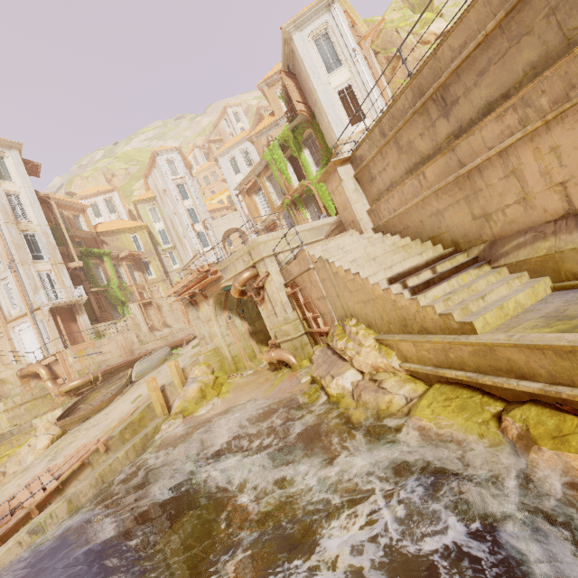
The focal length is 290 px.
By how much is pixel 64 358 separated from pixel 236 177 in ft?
109

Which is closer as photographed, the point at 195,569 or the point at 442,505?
the point at 442,505

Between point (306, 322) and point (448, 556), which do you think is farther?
point (306, 322)

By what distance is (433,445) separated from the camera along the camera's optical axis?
217 inches

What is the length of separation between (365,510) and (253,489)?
304 centimetres

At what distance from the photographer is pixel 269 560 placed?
477cm

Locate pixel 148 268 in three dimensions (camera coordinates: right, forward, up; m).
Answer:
(-19.89, 40.94, 2.88)

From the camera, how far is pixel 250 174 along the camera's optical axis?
2770cm

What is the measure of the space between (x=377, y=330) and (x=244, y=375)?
10916mm

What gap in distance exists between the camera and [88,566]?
718 cm

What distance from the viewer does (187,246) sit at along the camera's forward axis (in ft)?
142

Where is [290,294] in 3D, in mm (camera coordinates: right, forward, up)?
(62, 13266, -269)

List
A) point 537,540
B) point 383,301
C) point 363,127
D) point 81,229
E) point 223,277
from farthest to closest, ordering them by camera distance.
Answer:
point 81,229 > point 363,127 > point 223,277 > point 383,301 > point 537,540

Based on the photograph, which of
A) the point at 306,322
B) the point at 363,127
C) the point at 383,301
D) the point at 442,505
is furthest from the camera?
the point at 363,127

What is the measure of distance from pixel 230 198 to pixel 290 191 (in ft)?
138

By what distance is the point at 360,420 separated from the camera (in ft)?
22.6

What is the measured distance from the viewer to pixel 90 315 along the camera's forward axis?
97.1 ft

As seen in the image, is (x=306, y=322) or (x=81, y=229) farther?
(x=81, y=229)

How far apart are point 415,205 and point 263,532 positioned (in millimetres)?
8808

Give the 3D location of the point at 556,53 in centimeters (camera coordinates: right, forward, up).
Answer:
(460, 496, 404)

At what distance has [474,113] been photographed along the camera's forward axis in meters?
6.45

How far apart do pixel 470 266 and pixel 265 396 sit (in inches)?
364

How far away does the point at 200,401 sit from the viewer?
47.4 ft
